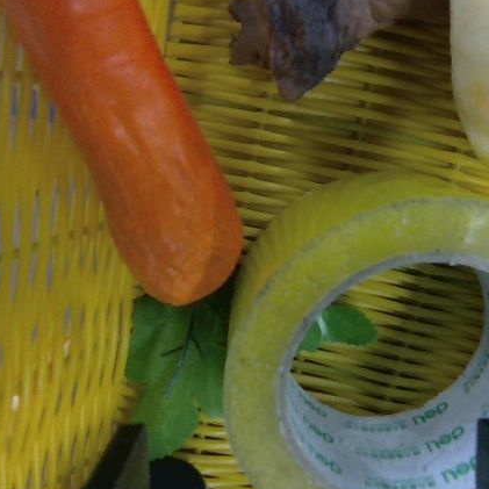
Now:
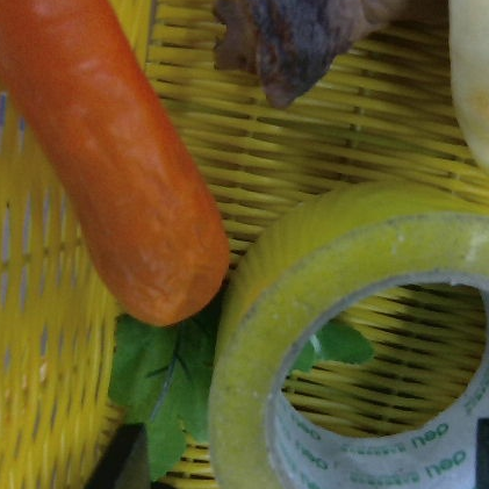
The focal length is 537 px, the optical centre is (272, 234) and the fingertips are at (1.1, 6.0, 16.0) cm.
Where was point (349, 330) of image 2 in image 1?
[353, 312]
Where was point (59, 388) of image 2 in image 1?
[80, 365]
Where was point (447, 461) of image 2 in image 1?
[446, 436]
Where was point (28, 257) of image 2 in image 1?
[55, 239]
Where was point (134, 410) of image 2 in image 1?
[149, 388]
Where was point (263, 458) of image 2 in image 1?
[274, 427]
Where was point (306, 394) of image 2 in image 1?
[312, 375]
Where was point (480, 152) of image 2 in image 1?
[478, 143]
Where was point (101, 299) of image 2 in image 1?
[120, 281]
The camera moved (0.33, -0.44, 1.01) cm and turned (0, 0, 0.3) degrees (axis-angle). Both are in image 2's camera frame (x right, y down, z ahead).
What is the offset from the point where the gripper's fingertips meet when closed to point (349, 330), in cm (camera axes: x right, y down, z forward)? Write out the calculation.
Match in image 1: (353, 312)
Lens distortion: small
With the camera's turn undone = (353, 312) rotated by (0, 0, -0.3) degrees = (353, 312)
Disparity in y = 312 − 330 = -18 px
Pixels from centre = 312 − 234 = 78 px
Depth = (focal length × move down − pixels from centre × move ahead) / disparity = (537 × (-0.44) − 78 × 1.01) / (-18) = (-236.28 − 78.78) / (-18) = -315.06 / (-18) = 17.5 cm
Right of the camera = (x − centre x) × depth / focal length = (349 − 272) × 17.5 / 537 = 2.5 cm
Down from the camera = (y − centre y) × depth / focal length = (330 − 234) × 17.5 / 537 = 3.1 cm
Offset = (right, down, depth) − fingertips = (2.5, 3.1, 17.5) − (1.1, 6.0, 16.0) = (1.4, -2.9, 1.5) cm
Is that point where the fingertips would close? no
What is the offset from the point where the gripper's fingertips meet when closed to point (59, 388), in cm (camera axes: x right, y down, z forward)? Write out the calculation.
Match in image 1: (80, 365)
Lens distortion: small
With the camera's turn undone = (80, 365) rotated by (0, 0, -0.3) degrees = (81, 366)
Disparity in x = 81 − 59 = 22 px
Pixels from centre = 81 − 272 = -191 px
Depth = (focal length × move right − pixels from centre × move ahead) / disparity = (537 × 0.33 − (-191) × 1.01) / 22 = (177.21 − (-192.91)) / 22 = 370.12 / 22 = 16.8 cm
Right of the camera = (x − centre x) × depth / focal length = (59 − 272) × 16.8 / 537 = -6.7 cm
Down from the camera = (y − centre y) × depth / focal length = (388 − 234) × 16.8 / 537 = 4.8 cm
Offset = (right, down, depth) − fingertips = (-6.7, 4.8, 16.8) − (1.1, 6.0, 16.0) = (-7.8, -1.2, 0.8) cm
Is that point where the fingertips would close? no
